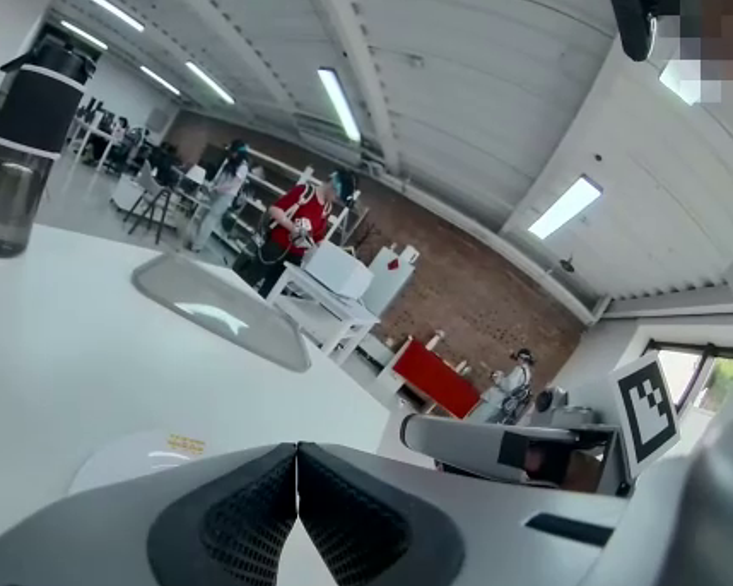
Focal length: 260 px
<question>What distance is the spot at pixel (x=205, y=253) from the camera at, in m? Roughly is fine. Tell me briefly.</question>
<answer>Around 3.1m.</answer>
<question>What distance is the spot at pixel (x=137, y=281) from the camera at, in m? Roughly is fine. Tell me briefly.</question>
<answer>Around 0.3m.</answer>
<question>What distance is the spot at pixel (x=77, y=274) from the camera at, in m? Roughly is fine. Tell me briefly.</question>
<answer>Around 0.2m.</answer>
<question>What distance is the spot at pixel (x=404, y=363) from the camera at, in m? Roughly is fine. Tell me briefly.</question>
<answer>Around 3.5m.</answer>
